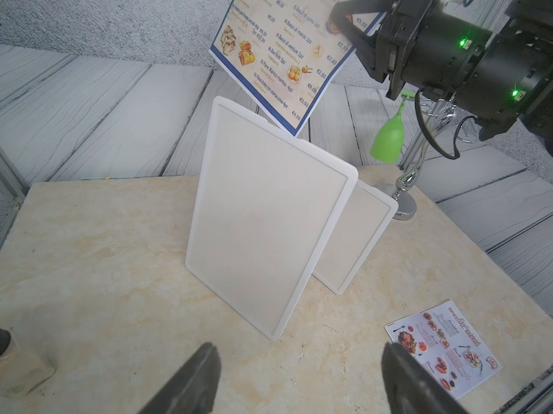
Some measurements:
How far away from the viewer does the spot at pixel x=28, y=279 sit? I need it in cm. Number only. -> 38.5
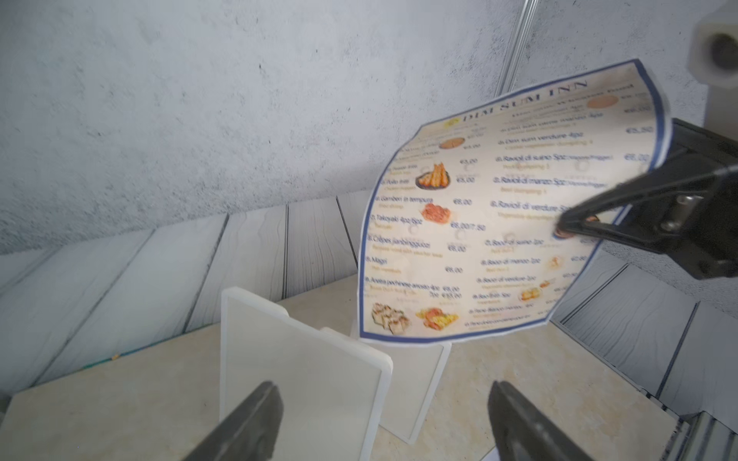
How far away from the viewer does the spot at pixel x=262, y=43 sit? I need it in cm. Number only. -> 42.4
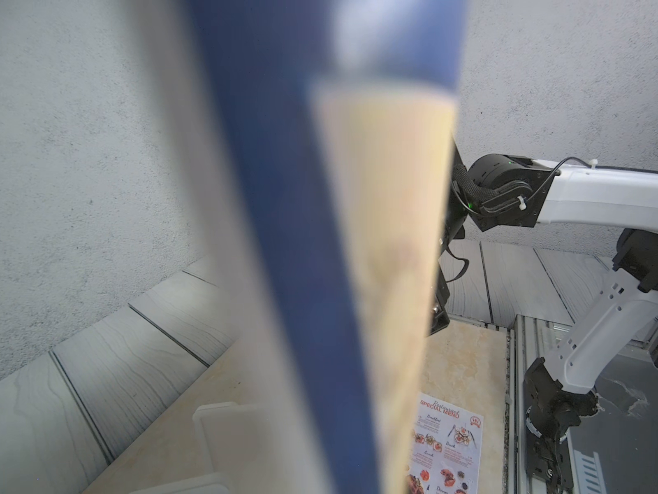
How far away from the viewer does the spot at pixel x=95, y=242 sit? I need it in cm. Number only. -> 54.0
